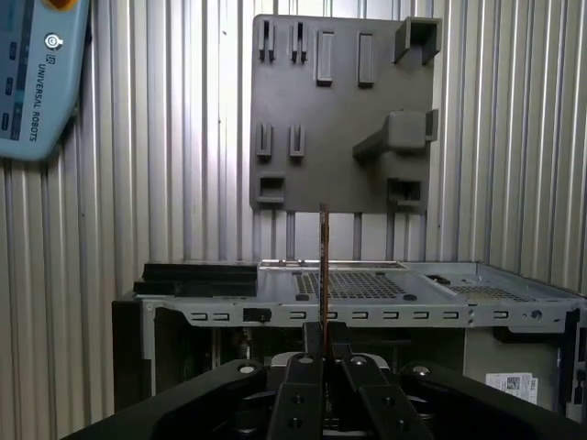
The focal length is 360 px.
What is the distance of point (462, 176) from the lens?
16.71 inches

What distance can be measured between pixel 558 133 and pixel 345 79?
26.3 cm

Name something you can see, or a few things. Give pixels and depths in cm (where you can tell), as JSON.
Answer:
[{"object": "narrow strip", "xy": [324, 266]}, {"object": "teach pendant", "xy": [37, 73], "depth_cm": 36.4}]

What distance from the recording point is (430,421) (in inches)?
4.27

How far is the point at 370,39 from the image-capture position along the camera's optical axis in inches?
15.57

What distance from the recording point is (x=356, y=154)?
39.9 cm

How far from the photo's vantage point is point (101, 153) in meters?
0.404

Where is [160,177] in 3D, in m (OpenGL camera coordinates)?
(-0.151, 0.053, -0.409)

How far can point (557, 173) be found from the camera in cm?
42.9

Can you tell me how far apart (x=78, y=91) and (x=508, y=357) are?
0.475m

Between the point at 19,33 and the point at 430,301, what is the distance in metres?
0.466

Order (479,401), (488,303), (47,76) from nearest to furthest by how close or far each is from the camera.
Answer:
1. (479,401)
2. (488,303)
3. (47,76)

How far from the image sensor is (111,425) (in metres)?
0.082

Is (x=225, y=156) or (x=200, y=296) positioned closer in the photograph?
(x=200, y=296)

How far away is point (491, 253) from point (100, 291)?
46.2 centimetres

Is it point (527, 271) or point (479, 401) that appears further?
point (527, 271)

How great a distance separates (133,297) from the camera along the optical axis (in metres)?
0.257

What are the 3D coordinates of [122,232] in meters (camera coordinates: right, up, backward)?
(-0.196, -0.010, -0.411)
